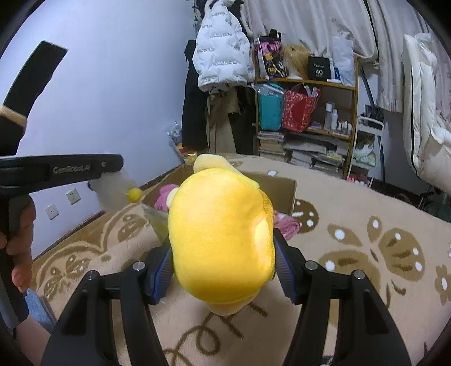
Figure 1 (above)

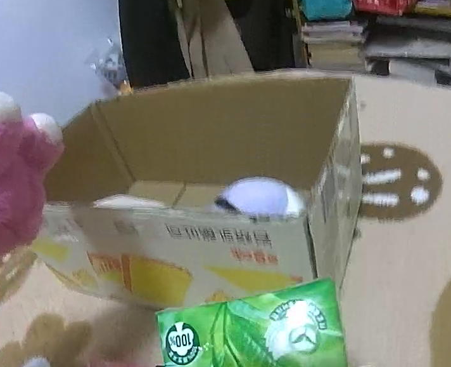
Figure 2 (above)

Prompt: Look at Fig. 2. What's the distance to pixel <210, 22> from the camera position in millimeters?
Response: ~1164 millimeters.

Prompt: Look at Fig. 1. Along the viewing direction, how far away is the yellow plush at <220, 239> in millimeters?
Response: ~89 millimeters.

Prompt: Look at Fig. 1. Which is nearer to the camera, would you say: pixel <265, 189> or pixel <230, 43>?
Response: Pixel <265, 189>.

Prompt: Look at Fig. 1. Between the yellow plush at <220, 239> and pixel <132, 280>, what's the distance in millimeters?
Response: ~50 millimeters.

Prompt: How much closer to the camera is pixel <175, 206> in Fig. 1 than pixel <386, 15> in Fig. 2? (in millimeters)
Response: 913 millimeters.

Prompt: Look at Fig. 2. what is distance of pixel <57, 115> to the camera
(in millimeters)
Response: ~1229 millimeters.

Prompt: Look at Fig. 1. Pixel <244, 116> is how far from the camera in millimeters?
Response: ~1257 millimeters.

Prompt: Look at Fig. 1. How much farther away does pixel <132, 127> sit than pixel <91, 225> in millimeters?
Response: ~654 millimeters.

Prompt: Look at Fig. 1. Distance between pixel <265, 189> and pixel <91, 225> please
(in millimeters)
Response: ~488 millimeters.

